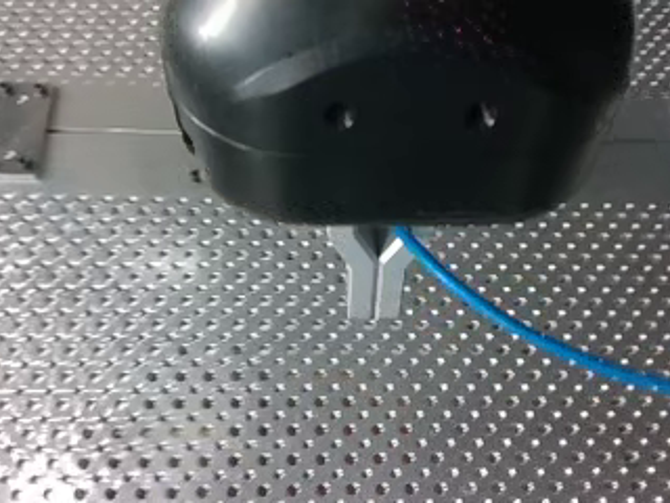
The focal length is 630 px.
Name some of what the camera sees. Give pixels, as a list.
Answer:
- blue cable (555, 351)

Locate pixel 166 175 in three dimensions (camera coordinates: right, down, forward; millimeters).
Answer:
(-142, -64, 537)

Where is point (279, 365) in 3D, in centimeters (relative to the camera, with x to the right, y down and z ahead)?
(-4.1, 8.4, 46.5)

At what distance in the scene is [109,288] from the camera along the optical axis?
485 mm

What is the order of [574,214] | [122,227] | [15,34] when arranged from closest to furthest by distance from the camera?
1. [122,227]
2. [574,214]
3. [15,34]

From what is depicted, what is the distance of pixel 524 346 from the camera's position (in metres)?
0.485

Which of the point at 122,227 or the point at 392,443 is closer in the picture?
the point at 392,443

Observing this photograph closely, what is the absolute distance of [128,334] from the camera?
1.537 feet

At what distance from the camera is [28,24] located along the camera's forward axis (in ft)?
1.995

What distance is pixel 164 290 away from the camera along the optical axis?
48.7cm

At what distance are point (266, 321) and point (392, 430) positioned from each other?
0.403 feet

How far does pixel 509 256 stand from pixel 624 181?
136 mm

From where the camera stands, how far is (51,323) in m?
0.471

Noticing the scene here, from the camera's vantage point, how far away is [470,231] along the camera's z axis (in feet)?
1.740

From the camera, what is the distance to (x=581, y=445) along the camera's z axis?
45.2cm

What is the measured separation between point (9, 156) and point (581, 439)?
500 mm

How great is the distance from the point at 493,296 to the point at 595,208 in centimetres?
12.9

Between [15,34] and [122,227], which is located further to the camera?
[15,34]
